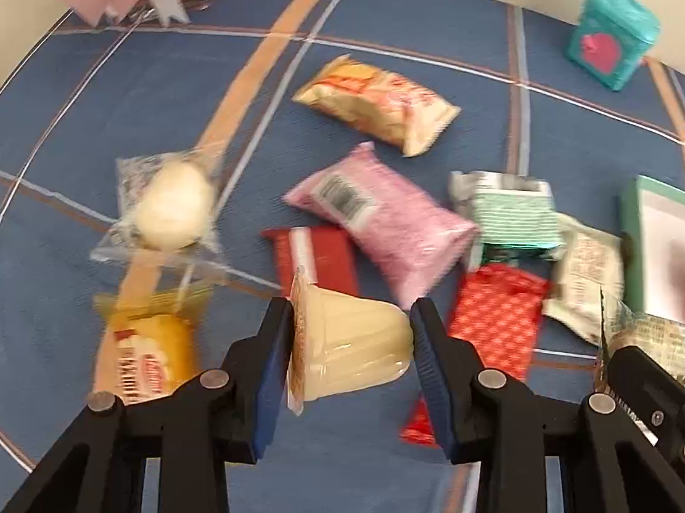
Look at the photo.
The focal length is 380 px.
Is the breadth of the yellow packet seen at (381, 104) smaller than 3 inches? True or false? true
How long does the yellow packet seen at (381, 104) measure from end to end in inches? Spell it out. four inches
